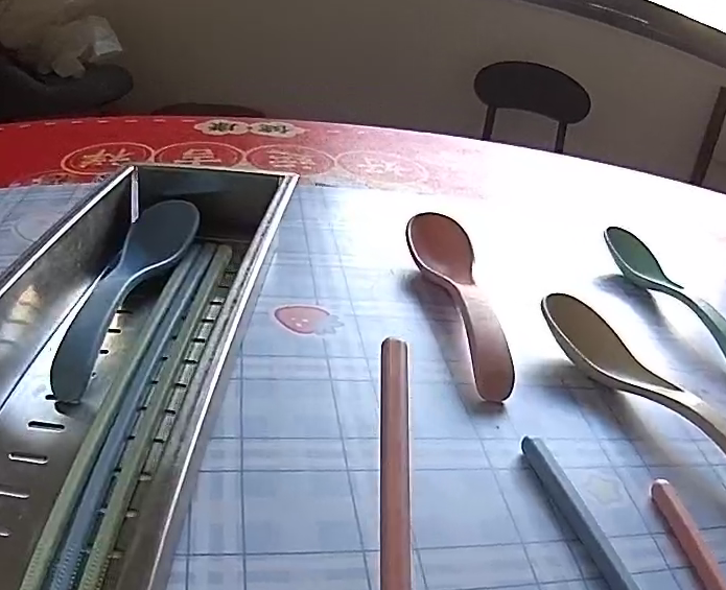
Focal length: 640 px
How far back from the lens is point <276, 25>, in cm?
122.1cm.
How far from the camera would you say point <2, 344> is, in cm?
20.7cm.
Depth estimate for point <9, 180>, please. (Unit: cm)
42.3cm.
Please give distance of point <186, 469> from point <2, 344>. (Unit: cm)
11.2cm.
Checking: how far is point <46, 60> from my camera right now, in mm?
956mm.
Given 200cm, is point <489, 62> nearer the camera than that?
Yes.
